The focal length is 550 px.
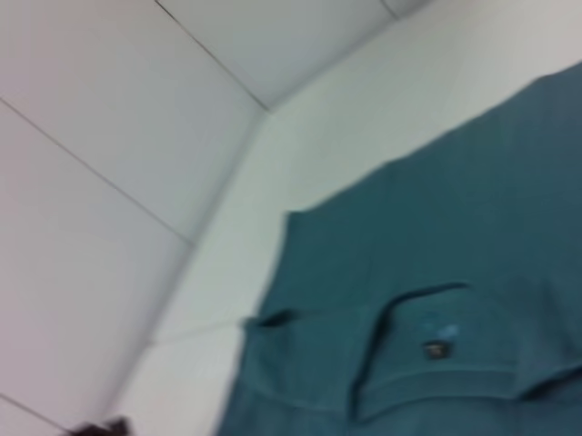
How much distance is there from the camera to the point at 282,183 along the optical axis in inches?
36.06

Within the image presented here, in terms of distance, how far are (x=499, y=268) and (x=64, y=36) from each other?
0.883 m

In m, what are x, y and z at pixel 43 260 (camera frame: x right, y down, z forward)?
(-0.404, 0.063, 0.889)

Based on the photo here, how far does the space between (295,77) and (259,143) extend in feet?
0.518

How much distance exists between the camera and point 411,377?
428mm

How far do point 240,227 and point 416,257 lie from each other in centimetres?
47.0

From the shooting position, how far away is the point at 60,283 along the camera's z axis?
0.897m

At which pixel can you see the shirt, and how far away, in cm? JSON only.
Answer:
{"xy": [473, 255], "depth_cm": 46.3}

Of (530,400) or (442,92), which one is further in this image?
(442,92)

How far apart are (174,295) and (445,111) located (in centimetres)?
57.4

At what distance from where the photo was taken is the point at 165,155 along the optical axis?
1085mm

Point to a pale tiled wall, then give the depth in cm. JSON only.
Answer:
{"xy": [137, 109], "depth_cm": 106.5}

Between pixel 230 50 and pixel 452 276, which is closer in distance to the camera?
pixel 452 276

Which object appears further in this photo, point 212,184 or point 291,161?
point 212,184

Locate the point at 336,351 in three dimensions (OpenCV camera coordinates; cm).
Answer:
(3.8, 12.3, 52.0)

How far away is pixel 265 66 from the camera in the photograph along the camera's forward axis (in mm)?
1162

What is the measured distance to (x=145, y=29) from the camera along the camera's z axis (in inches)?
43.32

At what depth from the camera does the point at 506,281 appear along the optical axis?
417 mm

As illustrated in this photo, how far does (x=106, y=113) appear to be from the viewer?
1.023m
